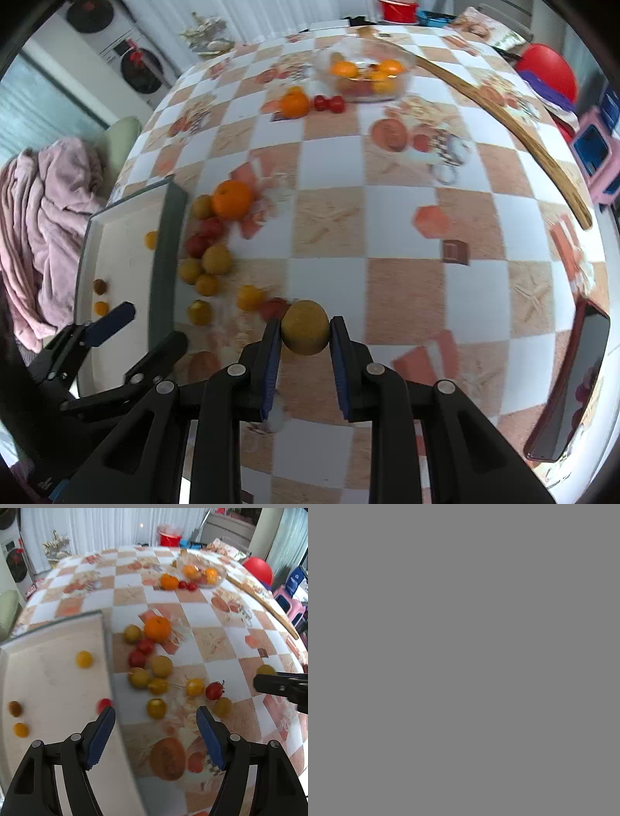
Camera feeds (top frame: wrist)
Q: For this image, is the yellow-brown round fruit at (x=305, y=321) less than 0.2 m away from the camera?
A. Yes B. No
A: A. Yes
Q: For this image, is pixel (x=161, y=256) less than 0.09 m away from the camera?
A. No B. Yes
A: A. No
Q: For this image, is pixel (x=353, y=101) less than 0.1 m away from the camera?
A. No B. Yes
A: A. No
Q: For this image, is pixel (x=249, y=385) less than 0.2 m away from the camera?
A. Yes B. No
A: A. Yes
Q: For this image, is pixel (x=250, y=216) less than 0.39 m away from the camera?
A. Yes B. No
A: A. Yes
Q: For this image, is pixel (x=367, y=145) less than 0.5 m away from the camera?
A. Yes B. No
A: A. Yes
